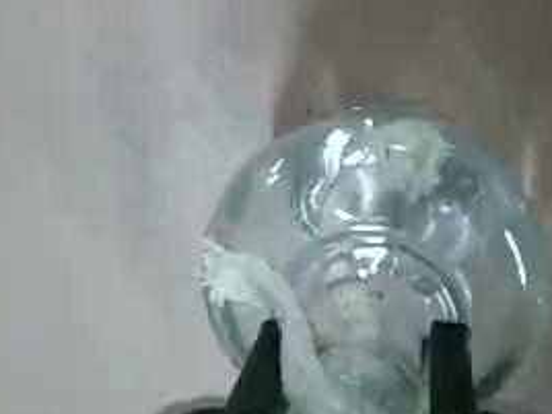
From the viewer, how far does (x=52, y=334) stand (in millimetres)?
261

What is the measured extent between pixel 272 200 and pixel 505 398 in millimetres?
109

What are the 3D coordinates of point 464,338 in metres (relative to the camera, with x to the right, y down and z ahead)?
(0.033, 0.023, 0.139)

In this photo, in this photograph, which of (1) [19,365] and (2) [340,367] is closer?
(2) [340,367]

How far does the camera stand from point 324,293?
16.5 cm

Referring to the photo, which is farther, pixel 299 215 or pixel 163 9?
pixel 163 9

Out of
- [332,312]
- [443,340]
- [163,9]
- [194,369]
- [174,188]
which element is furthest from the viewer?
[194,369]

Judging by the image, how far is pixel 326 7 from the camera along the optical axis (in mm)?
199

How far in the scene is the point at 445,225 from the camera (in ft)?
0.57

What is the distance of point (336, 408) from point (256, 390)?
0.03 metres

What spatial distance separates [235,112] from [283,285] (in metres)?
0.06

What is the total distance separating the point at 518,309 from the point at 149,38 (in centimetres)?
11.6

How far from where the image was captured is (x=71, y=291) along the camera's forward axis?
0.25 meters

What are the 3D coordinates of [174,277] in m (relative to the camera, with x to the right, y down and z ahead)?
(-0.028, 0.020, 0.244)

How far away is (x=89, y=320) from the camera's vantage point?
25.6 cm

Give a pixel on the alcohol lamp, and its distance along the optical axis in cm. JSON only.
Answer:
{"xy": [367, 262], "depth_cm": 16.7}

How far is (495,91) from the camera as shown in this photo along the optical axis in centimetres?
19.9

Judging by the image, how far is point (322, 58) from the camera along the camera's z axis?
0.20m
